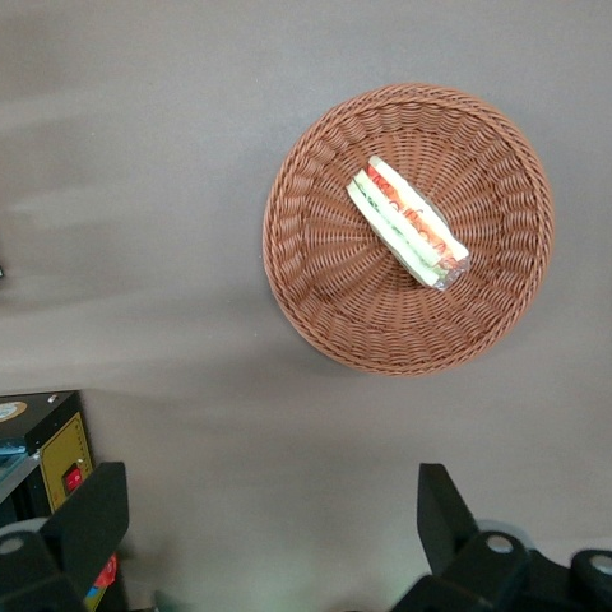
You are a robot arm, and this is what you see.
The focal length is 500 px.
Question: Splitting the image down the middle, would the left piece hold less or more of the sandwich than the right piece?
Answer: less

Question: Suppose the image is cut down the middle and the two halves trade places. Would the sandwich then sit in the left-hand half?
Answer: yes

